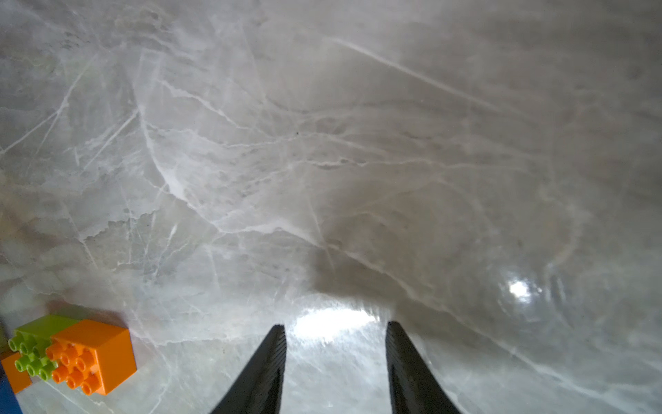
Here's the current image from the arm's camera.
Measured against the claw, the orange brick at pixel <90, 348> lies left.
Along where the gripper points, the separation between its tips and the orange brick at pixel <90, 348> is 3.0 centimeters.
